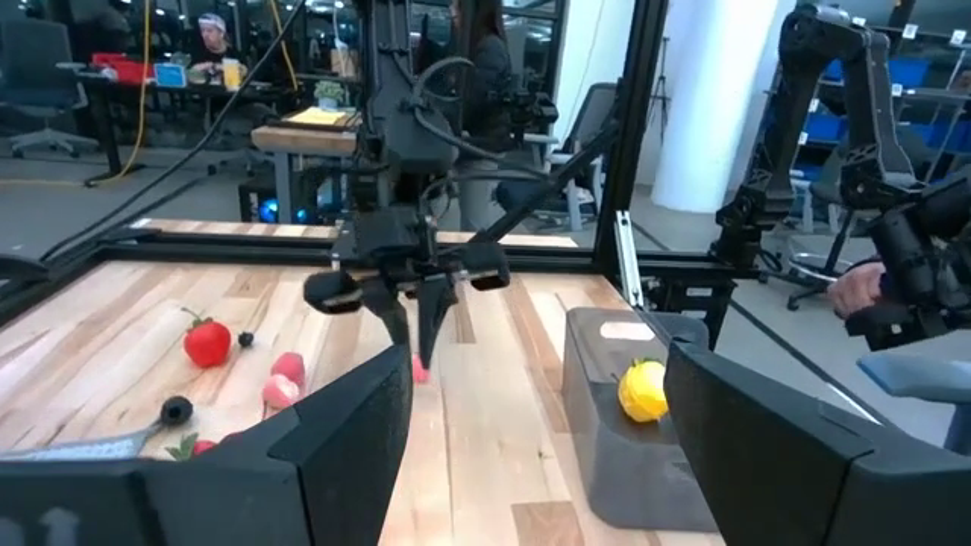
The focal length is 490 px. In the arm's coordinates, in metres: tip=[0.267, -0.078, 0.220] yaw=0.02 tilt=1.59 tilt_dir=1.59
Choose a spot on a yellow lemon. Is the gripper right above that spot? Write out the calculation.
Yellow lemon: at (642, 381)
Going straight down, the gripper lands: below the picture
Error right in the picture ~ 0.147 m
Error up in the picture ~ 0.289 m
Picture right, in the arm's axes = (cos(yaw), sin(yaw)) = (cos(0.02), sin(0.02)) = (1.000, 0.020)
Picture up, in the arm's axes = (-sin(yaw), cos(yaw)) = (-0.020, 1.000)
Move = error right * picture right + error up * picture up = 0.147 * (1.000, 0.020) + 0.289 * (-0.020, 1.000) = (0.141, 0.292) m
Goal = tip + move = (0.267, -0.078) + (0.141, 0.292) = (0.408, 0.214) m
Distance to move = sqrt(0.141**2 + 0.292**2) = 0.324 m
Lined up (within 0.02 m)? 0.324 >= 0.02, so no
